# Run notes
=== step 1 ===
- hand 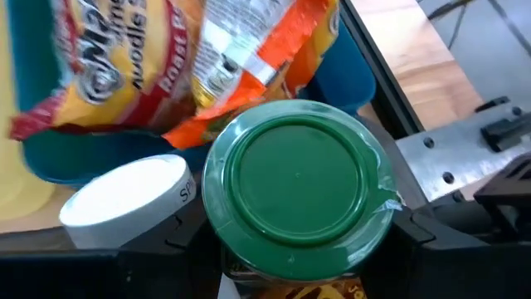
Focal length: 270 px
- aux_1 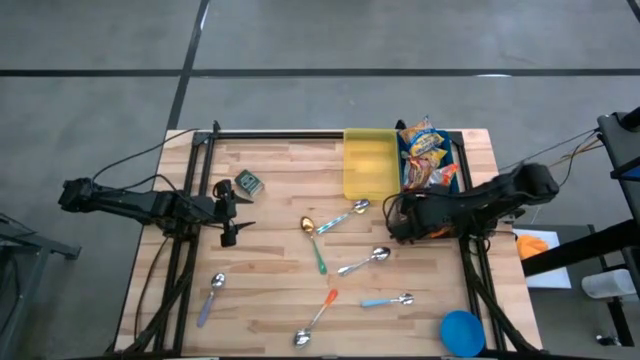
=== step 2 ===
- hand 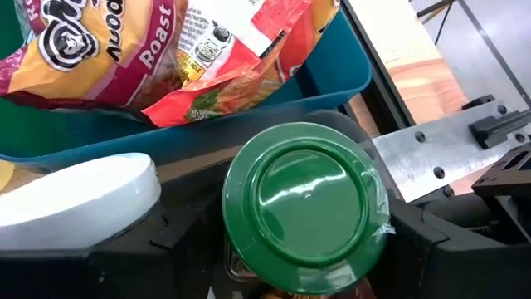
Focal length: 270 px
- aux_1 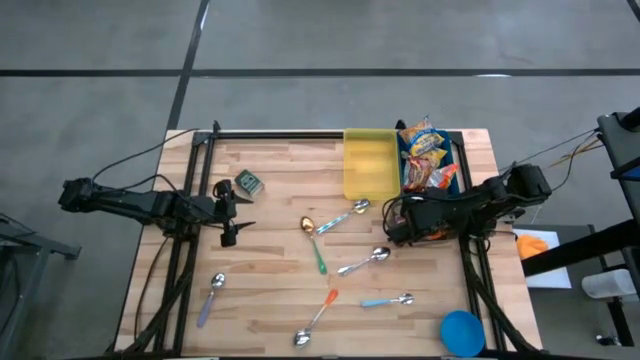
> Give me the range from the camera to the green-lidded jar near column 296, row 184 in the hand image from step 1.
6.1 cm.
